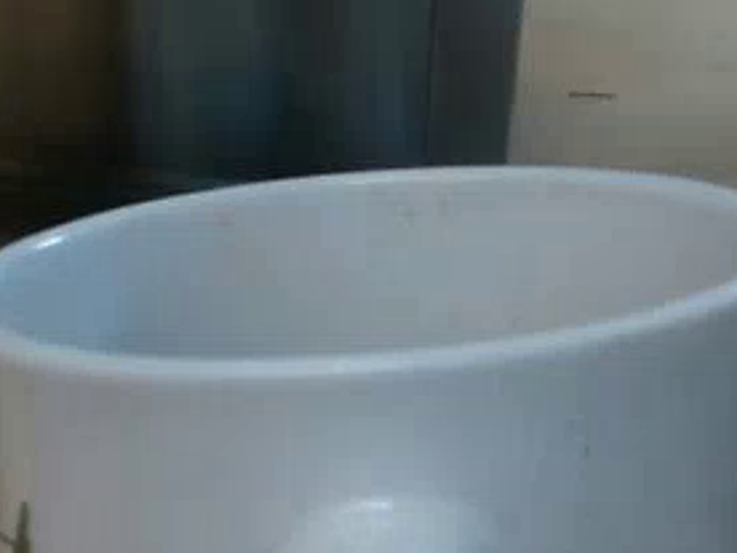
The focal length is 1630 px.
Of the mug at <388, 399> and point <257, 265>, which is a longer way from the camera?
(a) the mug at <388, 399>
(b) point <257, 265>
b
In this picture, how far from the camera is point <642, 378>?
(a) 21 centimeters
(b) 13 centimeters
b
How much distance separates the camera from point <198, 52>?
(a) 35 centimeters
(b) 19 centimeters
a
